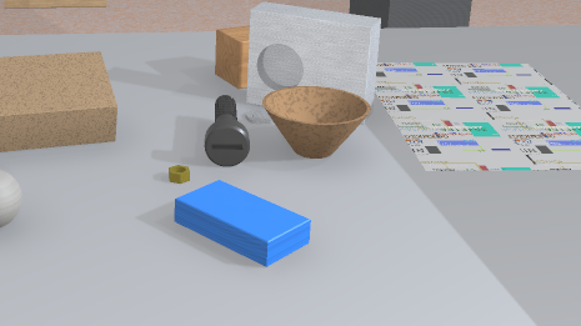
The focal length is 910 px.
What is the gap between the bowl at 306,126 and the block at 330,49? 3.4 cm
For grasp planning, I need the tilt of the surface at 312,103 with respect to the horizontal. 56°
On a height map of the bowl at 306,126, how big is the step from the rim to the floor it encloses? 4.0 cm
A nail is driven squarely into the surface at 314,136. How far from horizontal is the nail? 34°
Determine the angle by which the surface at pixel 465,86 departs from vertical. 90°
